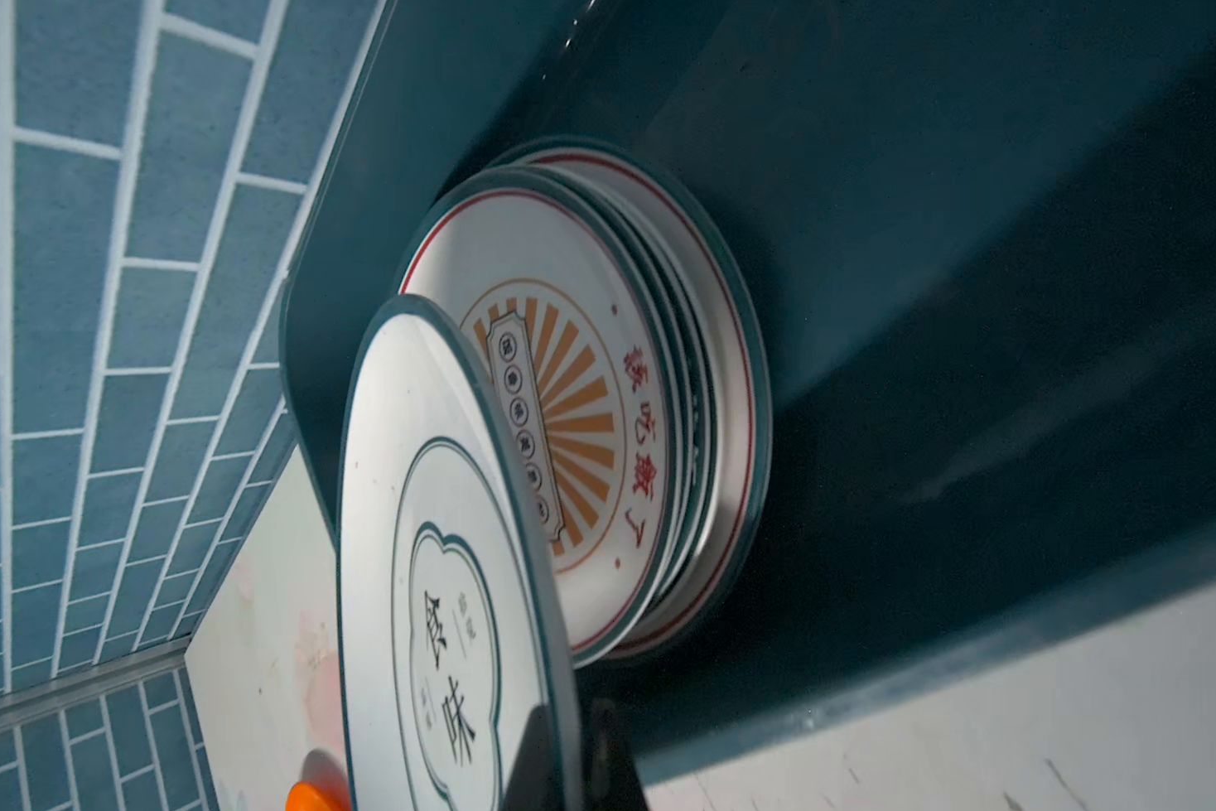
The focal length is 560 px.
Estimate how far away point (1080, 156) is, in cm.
13.7
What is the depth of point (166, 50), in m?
0.228
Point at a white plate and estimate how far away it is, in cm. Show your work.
Location: (516, 260)
Edge pixels: (469, 179), (659, 582)
Size in pixels = √((659 − 469)² + (582 − 179)²) = 446 px
True size ≈ 15.5 cm
Distance from the camera = focal length × true size / size in pixels = 560 × 15.5 / 446 = 19.5 cm
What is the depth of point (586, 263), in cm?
18.7
